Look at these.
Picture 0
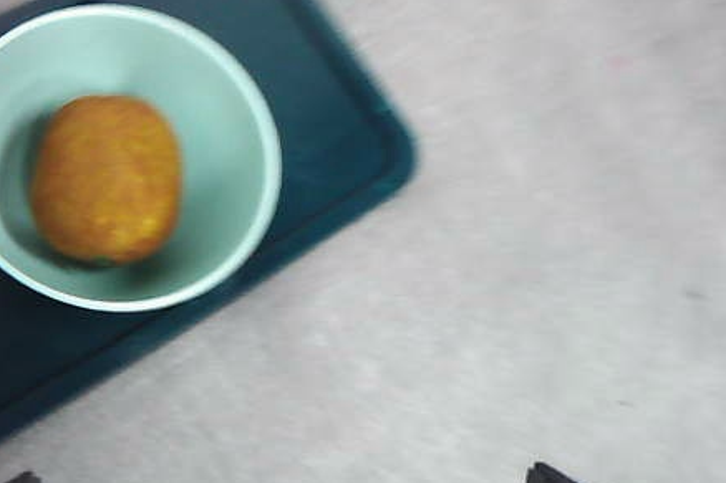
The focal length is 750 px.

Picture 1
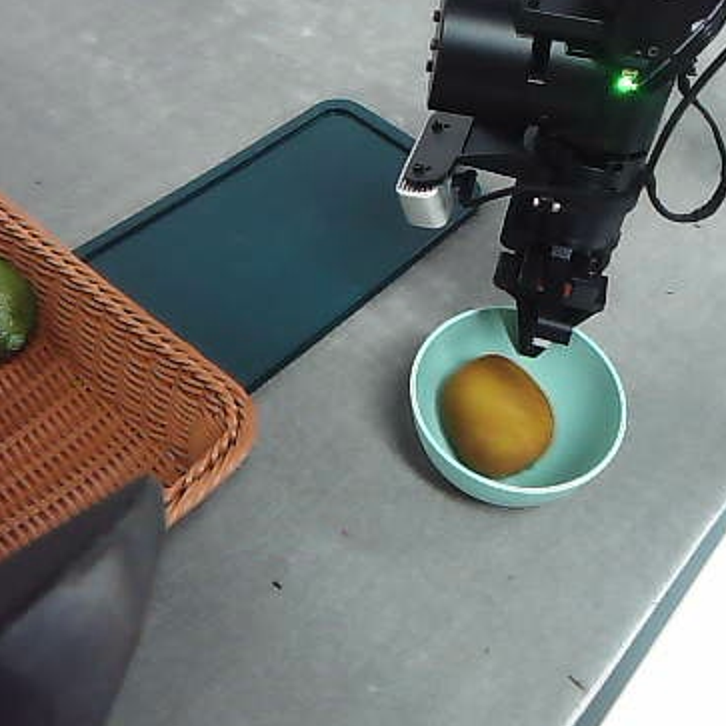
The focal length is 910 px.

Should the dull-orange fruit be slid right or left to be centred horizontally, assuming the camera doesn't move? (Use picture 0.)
right
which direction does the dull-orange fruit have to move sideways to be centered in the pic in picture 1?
left
